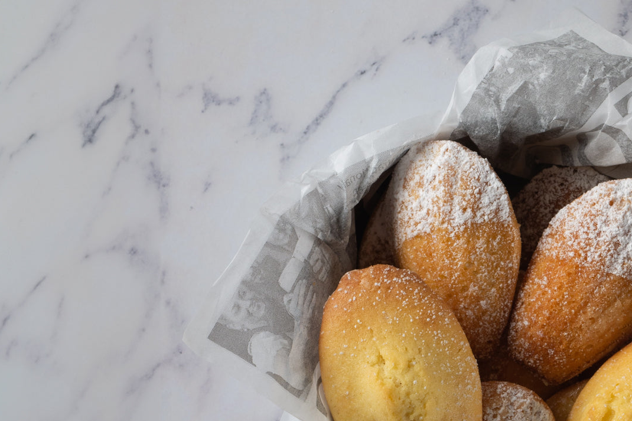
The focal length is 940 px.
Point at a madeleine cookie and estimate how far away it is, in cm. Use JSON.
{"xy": [457, 235], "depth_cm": 30.7}
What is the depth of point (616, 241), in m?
0.306
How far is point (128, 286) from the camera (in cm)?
38.0
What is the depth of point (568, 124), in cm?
32.1
